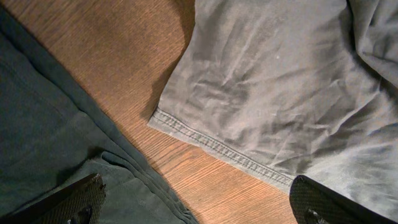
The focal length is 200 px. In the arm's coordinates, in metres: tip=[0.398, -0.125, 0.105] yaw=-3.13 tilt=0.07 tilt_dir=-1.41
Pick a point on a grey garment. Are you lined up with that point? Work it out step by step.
Grey garment: at (280, 81)
Where the gripper would land: (199, 110)
Offset right in the image ≈ 0.063 m
Offset up in the image ≈ 0.033 m
Image right, in the arm's axes = (cos(yaw), sin(yaw)) = (cos(-3.13), sin(-3.13)) = (-1.000, -0.012)
Image up, in the arm's axes = (-sin(yaw), cos(yaw)) = (0.012, -1.000)
Move = offset right × image right + offset up × image up = 0.063 × (-1.000, -0.012) + 0.033 × (0.012, -1.000) = (-0.063, -0.034) m
Target = tip + move = (0.398, -0.125) + (-0.063, -0.034) = (0.335, -0.159) m
Distance to move = √((-0.063)² + (-0.034)²) = 0.072 m
Lined up (within 0.02 m)? 0.072 ≥ 0.02, so no
